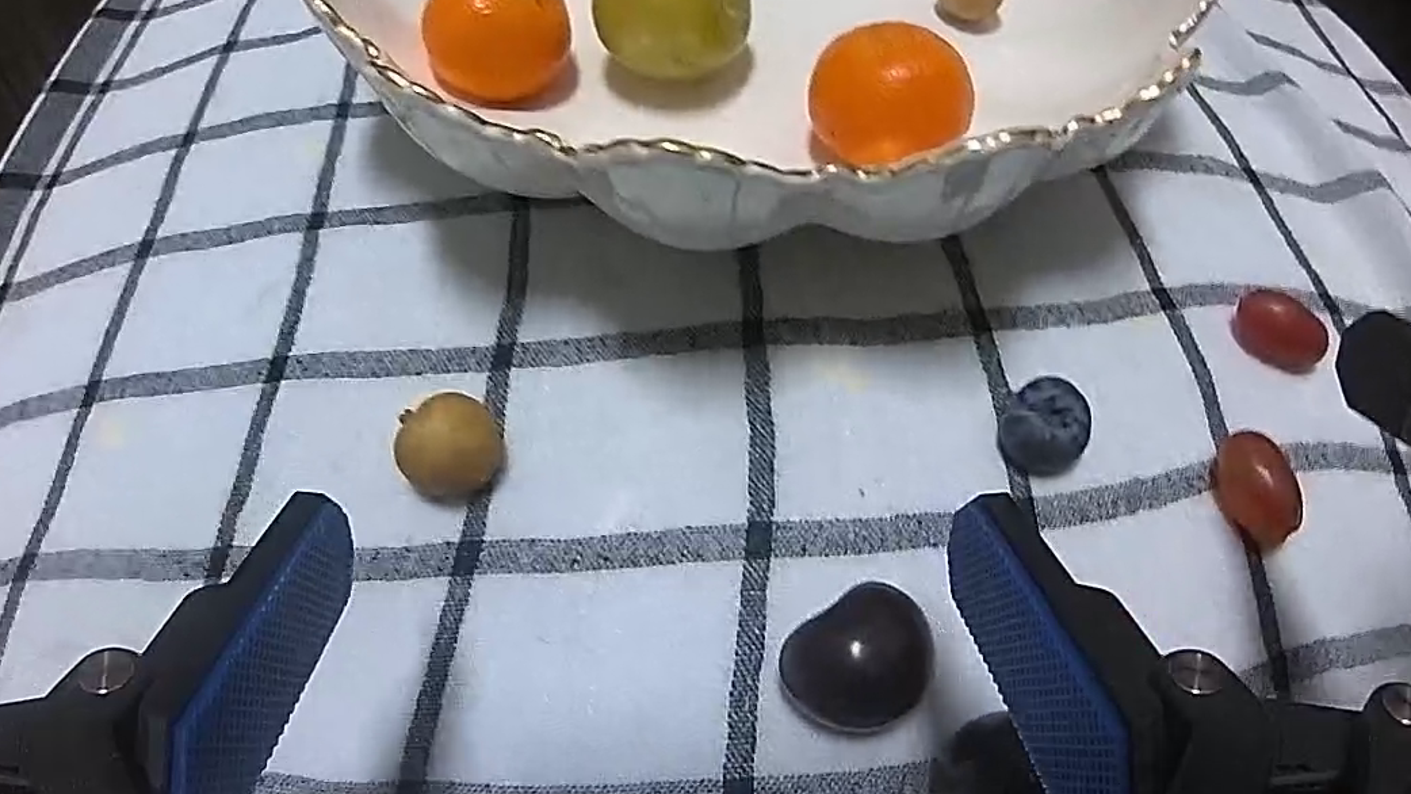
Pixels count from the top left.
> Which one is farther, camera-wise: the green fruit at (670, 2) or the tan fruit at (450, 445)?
green fruit
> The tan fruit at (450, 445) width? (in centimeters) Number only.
2.4
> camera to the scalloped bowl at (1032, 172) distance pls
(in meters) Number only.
0.162
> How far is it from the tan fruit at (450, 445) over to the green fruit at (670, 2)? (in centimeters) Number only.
13.5
